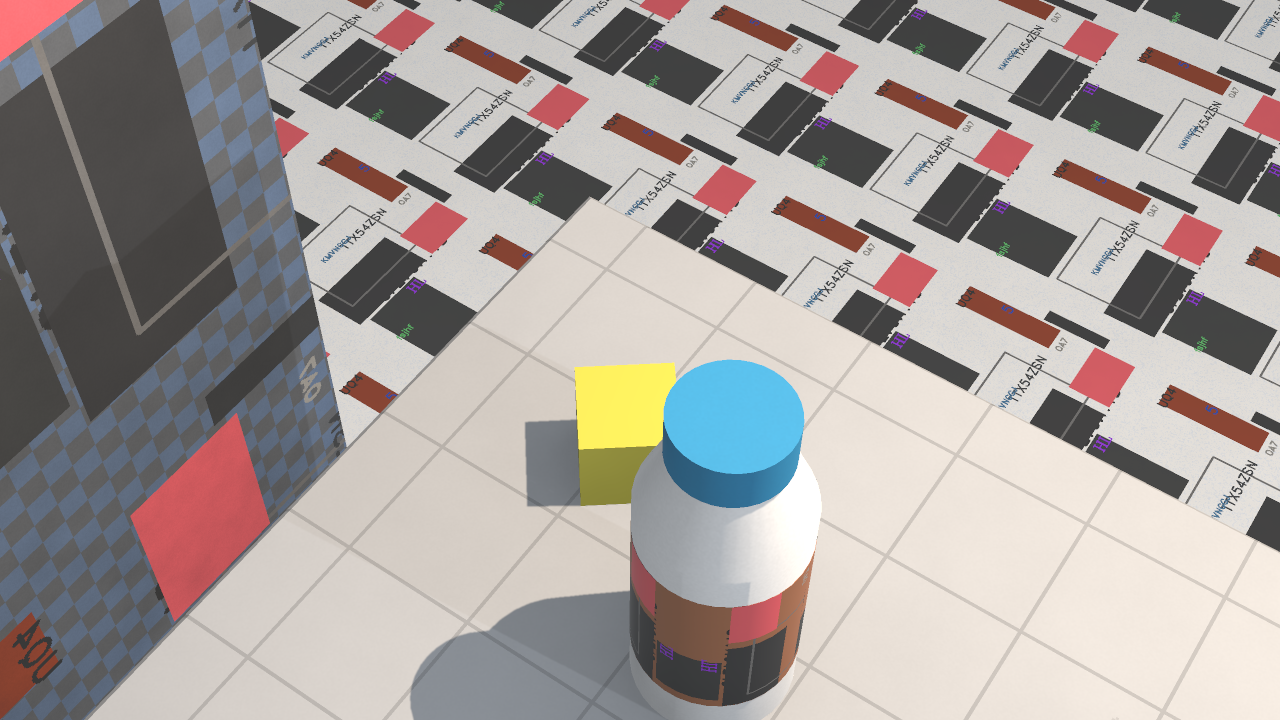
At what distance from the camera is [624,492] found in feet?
1.554

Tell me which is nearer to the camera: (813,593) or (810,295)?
(813,593)

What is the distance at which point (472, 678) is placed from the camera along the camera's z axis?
0.445m

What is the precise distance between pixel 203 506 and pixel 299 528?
11.50 inches

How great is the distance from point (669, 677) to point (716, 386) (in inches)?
3.50

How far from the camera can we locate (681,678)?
0.417 meters

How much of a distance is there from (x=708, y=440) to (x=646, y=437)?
0.099 metres

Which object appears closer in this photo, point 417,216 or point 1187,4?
point 417,216

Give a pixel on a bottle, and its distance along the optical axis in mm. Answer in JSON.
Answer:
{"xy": [722, 546], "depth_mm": 372}

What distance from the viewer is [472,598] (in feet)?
1.507

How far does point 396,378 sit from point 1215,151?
3.005 feet

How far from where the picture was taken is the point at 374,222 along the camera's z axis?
1.784m

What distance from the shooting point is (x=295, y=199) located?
5.915 feet

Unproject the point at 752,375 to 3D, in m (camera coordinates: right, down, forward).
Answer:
(0.024, 0.003, 0.371)

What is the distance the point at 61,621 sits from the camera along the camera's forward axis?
69.6 cm

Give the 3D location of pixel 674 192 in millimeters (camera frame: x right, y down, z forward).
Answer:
(37, -177, 1814)

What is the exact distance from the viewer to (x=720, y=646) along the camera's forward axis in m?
0.400

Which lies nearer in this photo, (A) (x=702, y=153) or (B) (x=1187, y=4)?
(A) (x=702, y=153)
